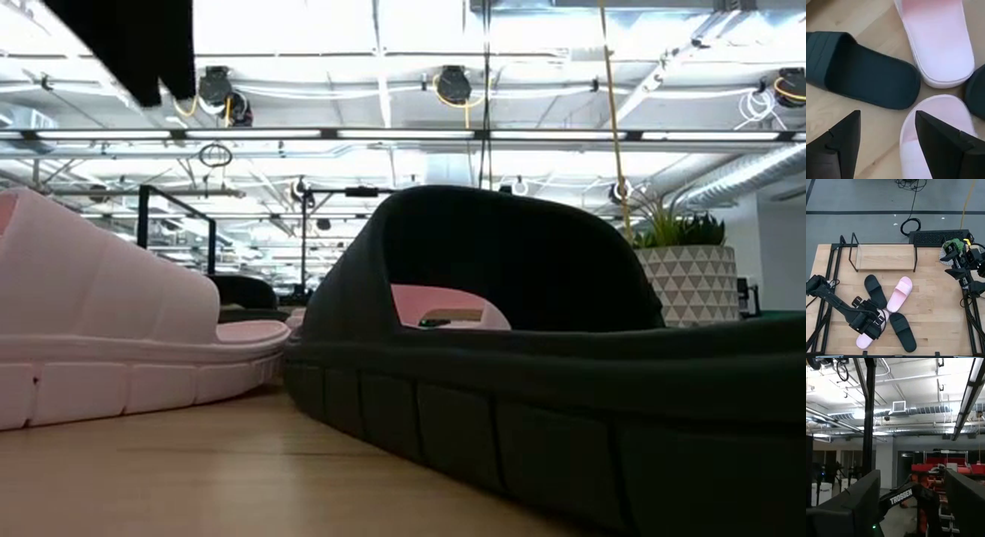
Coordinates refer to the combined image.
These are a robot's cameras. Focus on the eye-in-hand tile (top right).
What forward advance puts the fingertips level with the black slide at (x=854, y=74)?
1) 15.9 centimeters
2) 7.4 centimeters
1
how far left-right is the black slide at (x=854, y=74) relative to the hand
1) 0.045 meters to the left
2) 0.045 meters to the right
1
